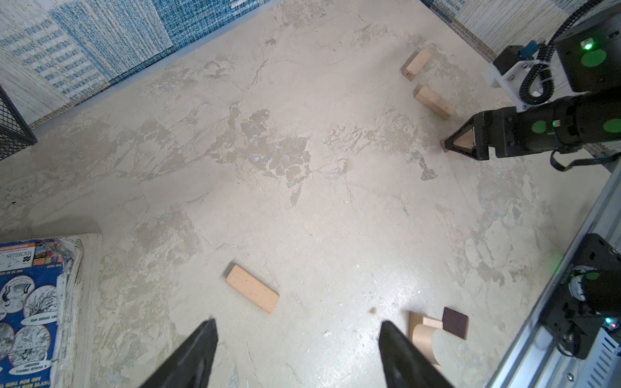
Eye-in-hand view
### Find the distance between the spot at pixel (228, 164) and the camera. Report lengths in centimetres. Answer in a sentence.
The camera is 36.1 centimeters from the spot at pixel (228, 164).

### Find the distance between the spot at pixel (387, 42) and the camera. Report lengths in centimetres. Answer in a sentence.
The camera is 47.3 centimeters from the spot at pixel (387, 42).

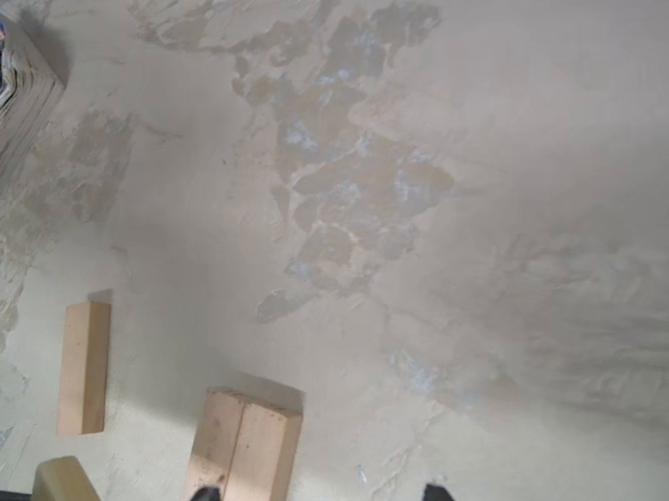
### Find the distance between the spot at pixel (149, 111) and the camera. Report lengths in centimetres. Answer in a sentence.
The camera is 30.1 centimeters from the spot at pixel (149, 111).

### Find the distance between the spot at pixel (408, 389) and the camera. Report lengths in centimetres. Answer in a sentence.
The camera is 18.2 centimeters from the spot at pixel (408, 389).

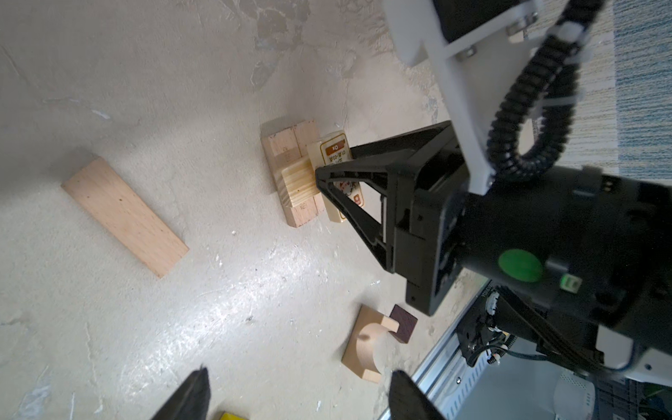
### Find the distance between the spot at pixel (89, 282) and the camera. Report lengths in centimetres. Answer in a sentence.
The camera is 15.8 centimeters from the spot at pixel (89, 282).

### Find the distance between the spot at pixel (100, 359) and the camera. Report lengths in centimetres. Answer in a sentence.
The camera is 16.6 centimeters from the spot at pixel (100, 359).

